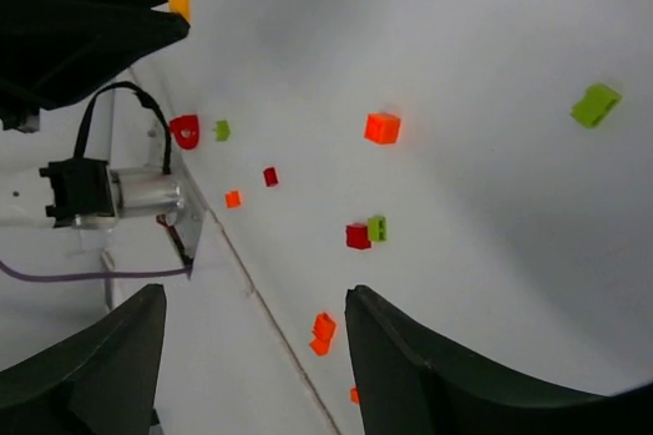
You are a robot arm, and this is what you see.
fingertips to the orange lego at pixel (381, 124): 191mm.
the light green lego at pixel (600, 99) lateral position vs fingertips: Right by 144mm.
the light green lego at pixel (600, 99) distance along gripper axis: 89mm.
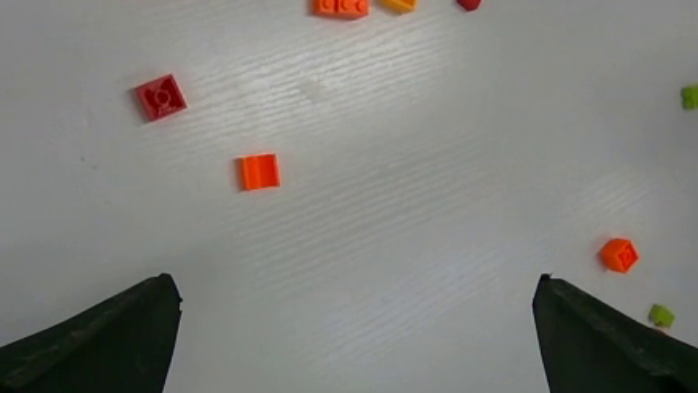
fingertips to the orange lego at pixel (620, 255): 294mm.
